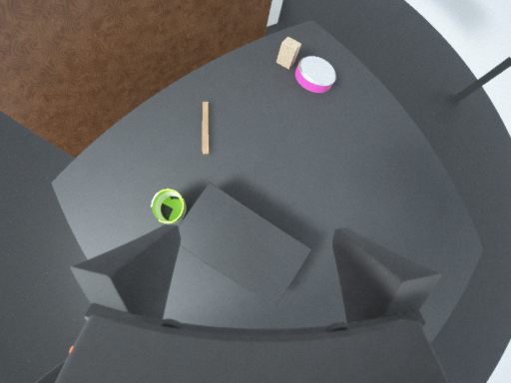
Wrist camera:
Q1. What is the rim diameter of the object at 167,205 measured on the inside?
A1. ~4.7 centimetres.

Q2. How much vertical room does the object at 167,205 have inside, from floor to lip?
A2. ~4.7 centimetres.

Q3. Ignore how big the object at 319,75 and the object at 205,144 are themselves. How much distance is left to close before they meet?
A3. ~19.4 centimetres.

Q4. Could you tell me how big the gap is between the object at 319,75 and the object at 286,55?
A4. ~1.4 centimetres.

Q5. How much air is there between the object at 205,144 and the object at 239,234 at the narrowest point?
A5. ~6.2 centimetres.

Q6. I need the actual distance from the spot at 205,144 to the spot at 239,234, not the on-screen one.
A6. ~17.2 centimetres.

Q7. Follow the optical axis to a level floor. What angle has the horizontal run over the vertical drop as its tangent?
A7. ~13 degrees.

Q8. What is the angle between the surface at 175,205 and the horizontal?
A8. ~1 degree.

